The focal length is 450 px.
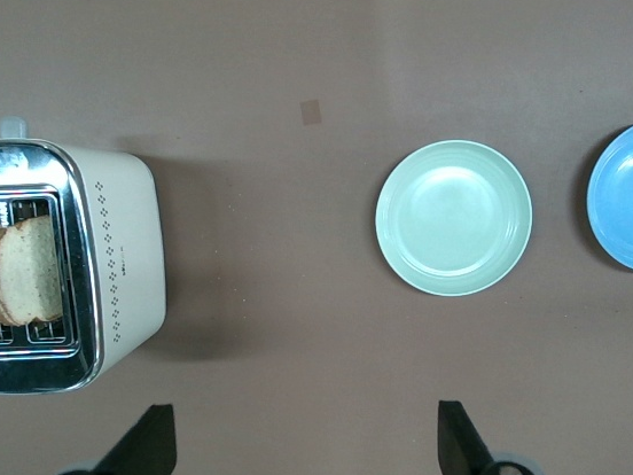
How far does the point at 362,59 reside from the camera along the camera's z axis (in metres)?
0.565

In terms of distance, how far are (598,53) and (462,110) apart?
18.3 centimetres

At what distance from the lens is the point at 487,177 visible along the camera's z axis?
561 millimetres

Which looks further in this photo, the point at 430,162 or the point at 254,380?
the point at 254,380

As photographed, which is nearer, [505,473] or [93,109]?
[505,473]

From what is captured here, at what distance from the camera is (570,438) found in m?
0.603

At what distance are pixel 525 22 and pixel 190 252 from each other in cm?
52.5

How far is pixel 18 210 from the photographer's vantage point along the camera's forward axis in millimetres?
434

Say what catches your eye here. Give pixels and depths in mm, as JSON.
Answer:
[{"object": "pale green plate", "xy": [453, 217], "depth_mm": 574}, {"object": "cream toaster", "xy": [123, 252], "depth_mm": 488}]

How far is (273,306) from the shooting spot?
0.609 metres

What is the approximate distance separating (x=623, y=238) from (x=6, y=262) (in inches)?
27.29

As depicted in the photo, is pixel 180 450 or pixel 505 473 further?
pixel 180 450

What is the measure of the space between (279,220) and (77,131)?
290mm

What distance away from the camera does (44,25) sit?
23.07 inches

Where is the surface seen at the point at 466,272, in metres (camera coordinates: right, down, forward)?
(0.198, 0.046, 0.579)

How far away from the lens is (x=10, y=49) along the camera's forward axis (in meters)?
0.592

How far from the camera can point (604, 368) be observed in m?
0.589

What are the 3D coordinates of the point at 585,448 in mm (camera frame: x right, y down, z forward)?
(381, 299, 603)
